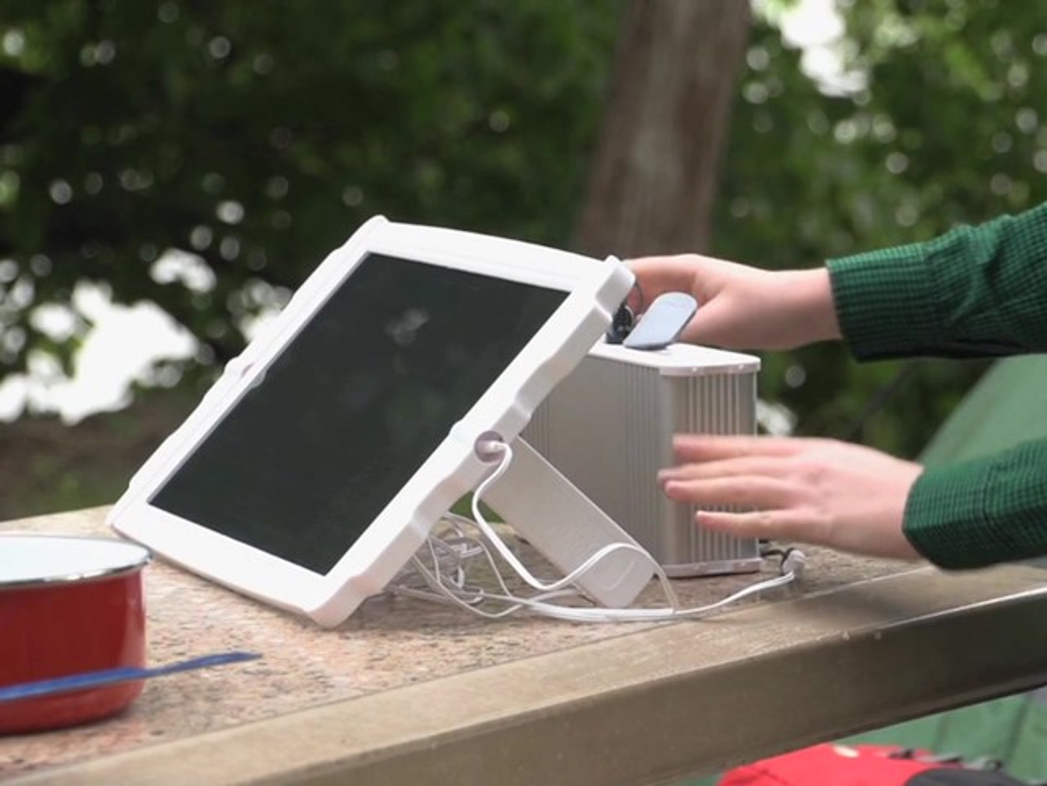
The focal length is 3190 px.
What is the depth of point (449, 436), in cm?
207.4
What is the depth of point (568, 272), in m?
2.116
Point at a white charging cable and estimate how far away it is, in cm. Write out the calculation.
Pixel: (462, 551)
Opposite edges: (416, 554), (792, 580)
Apparent size = sqrt((792 - 416)^2 + (580 - 554)^2) = 377 px
Physical size: about 25.8 cm
Distance from the camera = focal length * physical size / apparent size = 3190 * 25.8 / 377 = 218.3 cm
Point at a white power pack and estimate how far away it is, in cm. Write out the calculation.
Pixel: (638, 442)
Opposite edges: (604, 343), (707, 573)
Apparent size = sqrt((707 - 604)^2 + (573 - 343)^2) = 252 px
Physical size: about 17.6 cm
Distance from the camera = focal length * physical size / apparent size = 3190 * 17.6 / 252 = 222.8 cm
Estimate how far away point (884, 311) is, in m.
2.315
